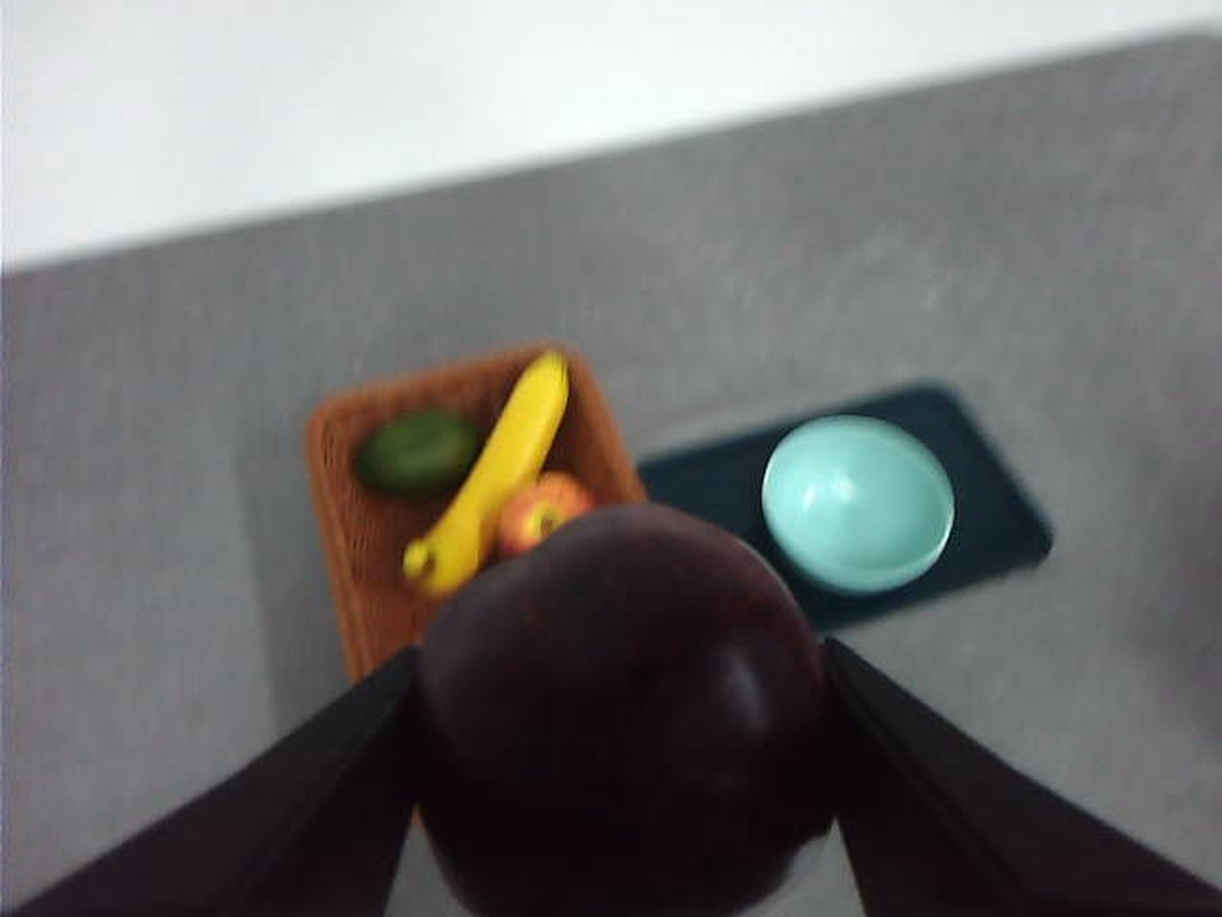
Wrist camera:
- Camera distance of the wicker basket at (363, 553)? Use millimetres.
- 553 millimetres
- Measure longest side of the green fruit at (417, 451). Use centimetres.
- 8.7 centimetres
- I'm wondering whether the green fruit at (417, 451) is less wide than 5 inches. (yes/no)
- yes
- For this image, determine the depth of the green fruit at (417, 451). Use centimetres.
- 57.4 centimetres
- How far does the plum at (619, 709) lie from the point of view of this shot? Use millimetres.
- 91 millimetres
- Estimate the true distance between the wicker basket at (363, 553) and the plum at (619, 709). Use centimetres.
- 49.2 centimetres
